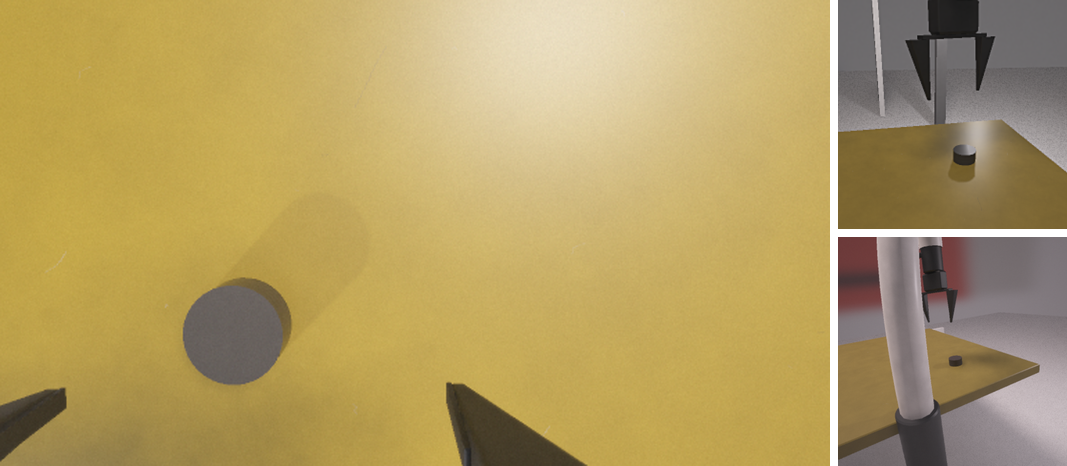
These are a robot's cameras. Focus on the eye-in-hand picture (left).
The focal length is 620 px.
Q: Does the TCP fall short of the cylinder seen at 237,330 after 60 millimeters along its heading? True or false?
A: True
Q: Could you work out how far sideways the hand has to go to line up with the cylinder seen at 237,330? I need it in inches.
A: 1.4 inches to the left, more or less.
